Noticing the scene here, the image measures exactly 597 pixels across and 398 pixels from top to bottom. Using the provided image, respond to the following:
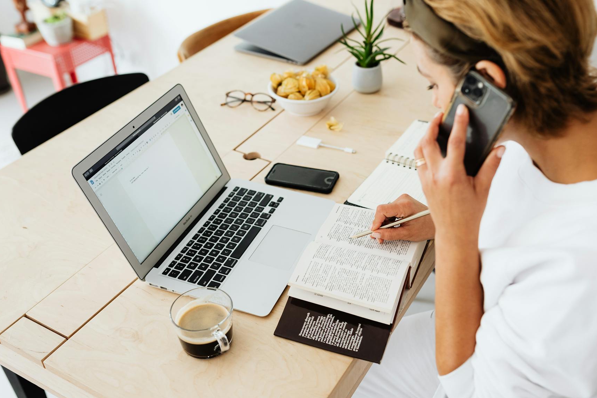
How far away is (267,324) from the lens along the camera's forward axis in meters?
0.92

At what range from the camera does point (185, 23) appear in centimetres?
313

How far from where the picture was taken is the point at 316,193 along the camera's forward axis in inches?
47.7

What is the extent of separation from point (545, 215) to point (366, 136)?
0.71 meters

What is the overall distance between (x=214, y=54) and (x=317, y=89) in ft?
1.93

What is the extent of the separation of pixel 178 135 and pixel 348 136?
19.3 inches

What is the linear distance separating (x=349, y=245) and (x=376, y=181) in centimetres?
28

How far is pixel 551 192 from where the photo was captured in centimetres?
75

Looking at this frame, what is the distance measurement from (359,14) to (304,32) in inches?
8.0

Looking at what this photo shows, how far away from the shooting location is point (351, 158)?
4.34 feet

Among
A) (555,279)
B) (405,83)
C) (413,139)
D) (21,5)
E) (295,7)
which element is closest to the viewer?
(555,279)

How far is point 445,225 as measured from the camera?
0.81m

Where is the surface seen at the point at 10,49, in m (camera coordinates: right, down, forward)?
(-1.59, -0.83, 2.91)

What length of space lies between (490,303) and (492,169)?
0.67 ft

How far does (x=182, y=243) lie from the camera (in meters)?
1.08

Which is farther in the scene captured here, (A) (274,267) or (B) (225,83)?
(B) (225,83)

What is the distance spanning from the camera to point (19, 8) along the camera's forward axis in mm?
3034

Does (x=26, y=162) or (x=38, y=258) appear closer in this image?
(x=38, y=258)

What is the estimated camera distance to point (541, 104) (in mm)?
706

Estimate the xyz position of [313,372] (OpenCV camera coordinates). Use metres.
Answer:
(0.02, 0.28, 0.84)

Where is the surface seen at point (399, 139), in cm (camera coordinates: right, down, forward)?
(26, -15, 135)

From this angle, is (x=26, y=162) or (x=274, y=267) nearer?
(x=274, y=267)

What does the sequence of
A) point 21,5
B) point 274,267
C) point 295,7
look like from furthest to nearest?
point 21,5 > point 295,7 > point 274,267
